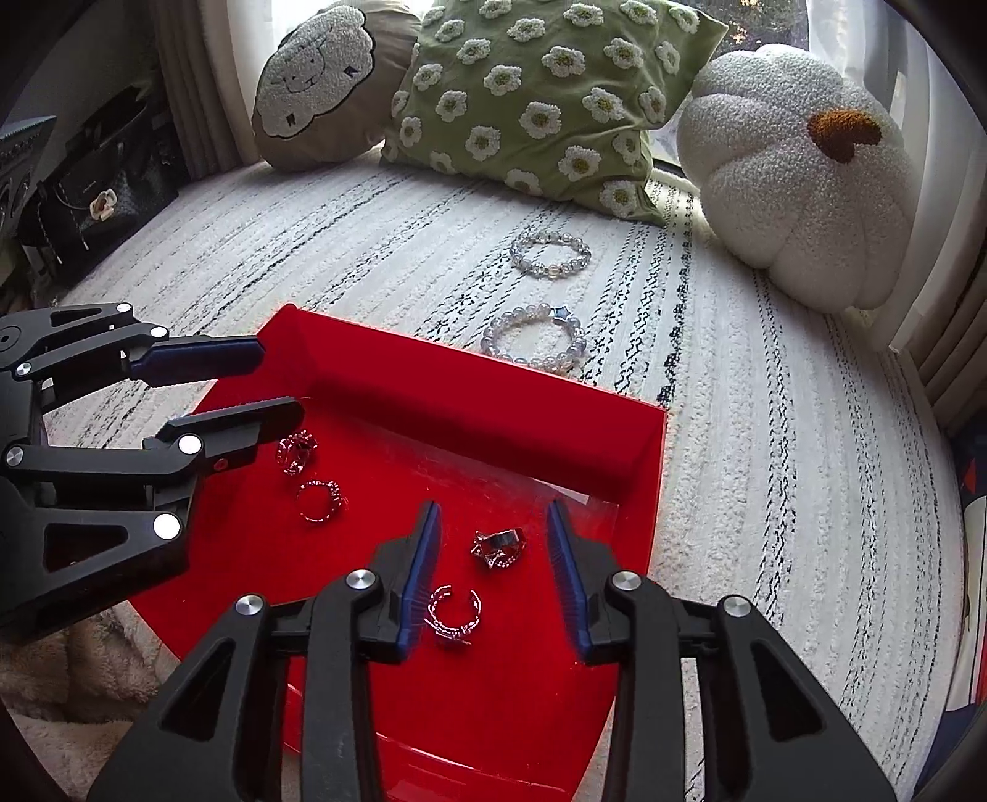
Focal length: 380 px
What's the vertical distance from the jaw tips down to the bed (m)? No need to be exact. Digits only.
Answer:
0.05
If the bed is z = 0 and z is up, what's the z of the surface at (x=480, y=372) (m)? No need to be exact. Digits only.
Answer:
0.05
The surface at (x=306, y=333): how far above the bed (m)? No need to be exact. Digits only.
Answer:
0.04
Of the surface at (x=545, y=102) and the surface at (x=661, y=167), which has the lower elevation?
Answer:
surface at (x=661, y=167)
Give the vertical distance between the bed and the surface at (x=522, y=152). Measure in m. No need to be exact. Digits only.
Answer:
0.06
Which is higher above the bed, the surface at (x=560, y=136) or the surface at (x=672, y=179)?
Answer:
surface at (x=560, y=136)
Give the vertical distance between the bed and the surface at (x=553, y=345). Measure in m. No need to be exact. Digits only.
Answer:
0.00
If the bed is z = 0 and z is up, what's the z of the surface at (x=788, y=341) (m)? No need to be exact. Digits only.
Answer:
0.00
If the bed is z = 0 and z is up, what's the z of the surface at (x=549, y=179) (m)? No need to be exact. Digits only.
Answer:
0.03
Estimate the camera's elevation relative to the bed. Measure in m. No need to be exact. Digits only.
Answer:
0.18
